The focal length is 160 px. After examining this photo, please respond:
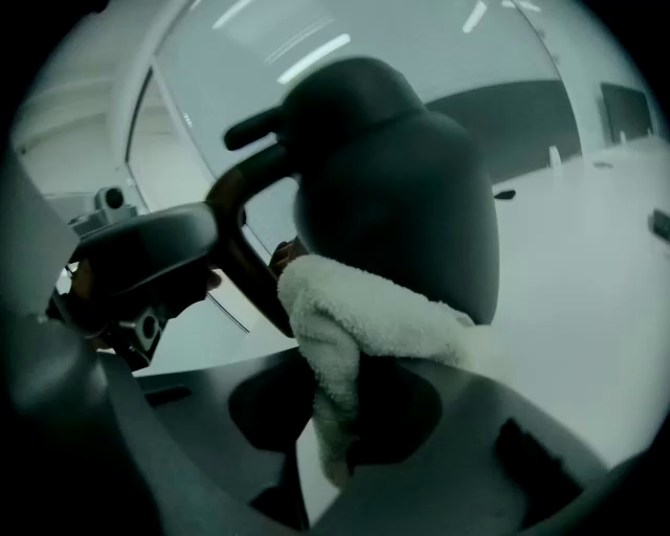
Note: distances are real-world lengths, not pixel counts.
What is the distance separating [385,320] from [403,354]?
2.0 cm

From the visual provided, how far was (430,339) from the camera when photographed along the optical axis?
66 mm

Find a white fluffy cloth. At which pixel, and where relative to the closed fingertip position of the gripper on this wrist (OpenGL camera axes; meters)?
[355, 324], offset (0.015, 0.028, 0.040)

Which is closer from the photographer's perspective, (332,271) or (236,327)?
(332,271)

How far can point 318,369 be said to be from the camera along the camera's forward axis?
0.072 m

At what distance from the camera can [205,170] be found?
1.499ft

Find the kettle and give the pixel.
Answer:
[394,178]

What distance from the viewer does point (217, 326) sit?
104.1 centimetres

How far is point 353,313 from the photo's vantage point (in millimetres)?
67

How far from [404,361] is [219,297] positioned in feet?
4.926

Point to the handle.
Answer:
(245, 247)

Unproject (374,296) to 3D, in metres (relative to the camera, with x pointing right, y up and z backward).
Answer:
(0.017, -0.014, -0.071)

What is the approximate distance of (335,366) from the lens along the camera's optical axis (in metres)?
0.072

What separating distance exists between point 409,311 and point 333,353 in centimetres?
4.2

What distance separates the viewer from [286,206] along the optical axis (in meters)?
0.509

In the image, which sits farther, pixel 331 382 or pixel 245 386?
pixel 331 382

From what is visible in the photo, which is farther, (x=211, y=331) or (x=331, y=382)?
(x=211, y=331)

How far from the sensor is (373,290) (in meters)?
0.073

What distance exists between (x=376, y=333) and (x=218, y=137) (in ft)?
2.435

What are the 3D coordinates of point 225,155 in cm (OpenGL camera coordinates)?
(-40.2, 40.3, -42.9)
